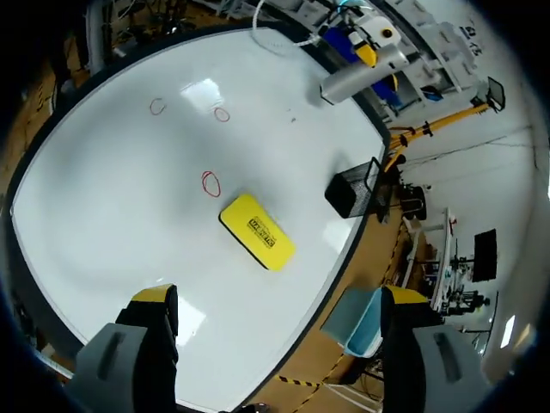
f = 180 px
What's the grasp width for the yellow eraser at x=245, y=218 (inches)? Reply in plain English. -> roughly 2 inches
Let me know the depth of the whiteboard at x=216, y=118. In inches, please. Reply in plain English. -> Roughly 10 inches from the viewpoint.
